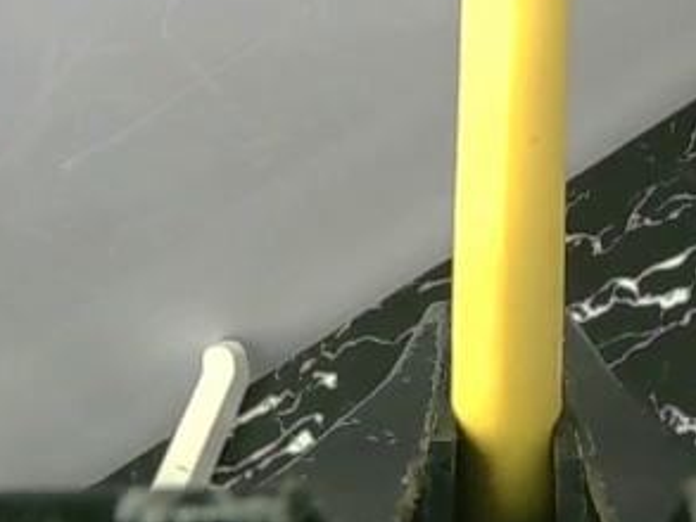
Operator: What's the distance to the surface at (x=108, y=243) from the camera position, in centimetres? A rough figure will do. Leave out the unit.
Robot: 64
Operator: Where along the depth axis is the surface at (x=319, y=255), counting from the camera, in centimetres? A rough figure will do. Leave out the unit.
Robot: 69
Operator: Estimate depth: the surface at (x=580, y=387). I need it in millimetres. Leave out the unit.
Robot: 102
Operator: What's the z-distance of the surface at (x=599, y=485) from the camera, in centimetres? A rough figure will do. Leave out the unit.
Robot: 8
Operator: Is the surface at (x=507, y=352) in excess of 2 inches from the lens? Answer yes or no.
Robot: yes
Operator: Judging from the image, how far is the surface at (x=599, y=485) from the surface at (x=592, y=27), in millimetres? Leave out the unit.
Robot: 598
